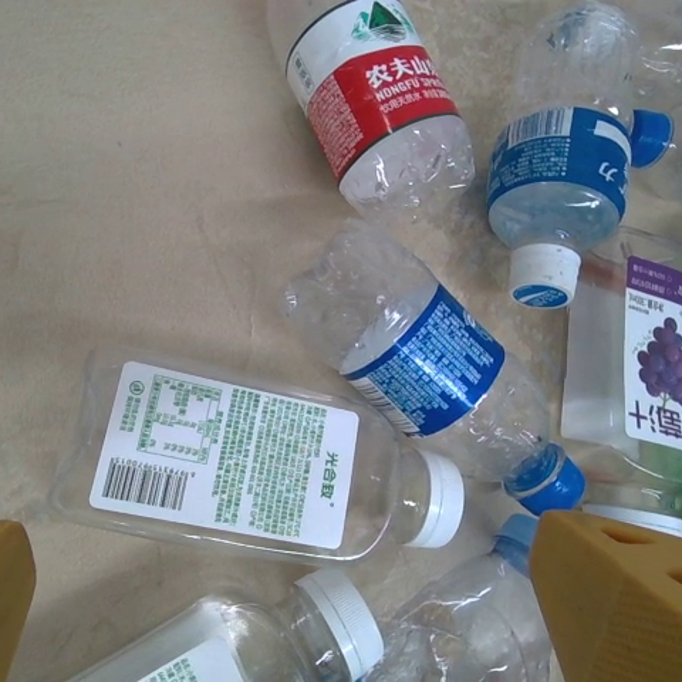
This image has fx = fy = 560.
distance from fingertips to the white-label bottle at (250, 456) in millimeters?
approx 112 mm

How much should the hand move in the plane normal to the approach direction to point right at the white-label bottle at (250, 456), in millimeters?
left 9 mm, down 58 mm

